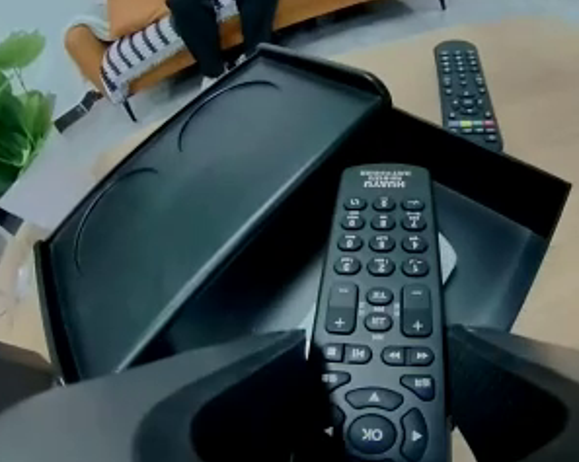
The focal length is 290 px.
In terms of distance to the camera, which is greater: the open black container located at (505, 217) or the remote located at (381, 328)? open black container
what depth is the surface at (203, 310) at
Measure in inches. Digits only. 6.2
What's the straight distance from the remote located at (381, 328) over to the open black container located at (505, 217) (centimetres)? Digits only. 13.4
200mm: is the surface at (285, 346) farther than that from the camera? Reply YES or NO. NO
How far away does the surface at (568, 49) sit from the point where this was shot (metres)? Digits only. 0.196
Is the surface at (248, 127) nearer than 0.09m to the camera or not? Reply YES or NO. NO
